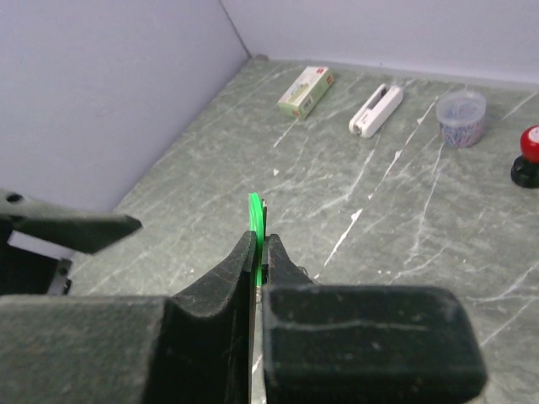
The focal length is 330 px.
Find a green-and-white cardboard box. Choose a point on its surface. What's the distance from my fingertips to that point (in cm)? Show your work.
Where the fingertips would meet: at (268, 237), depth ≈ 14.9 cm
Green-and-white cardboard box: at (300, 98), depth ≈ 62.4 cm
Ahead = object depth − fingertip depth = 62.4 − 14.9 = 47.5 cm
Right of the fingertips ≈ 4.9 cm
Down from the fingertips ≈ -20.7 cm
Distance = √(ahead² + right² + down²) = √(47.5² + 4.9² + (-20.7)²) = 52.0 cm
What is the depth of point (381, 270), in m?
0.420
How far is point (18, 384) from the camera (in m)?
0.029
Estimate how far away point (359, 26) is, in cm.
60.6
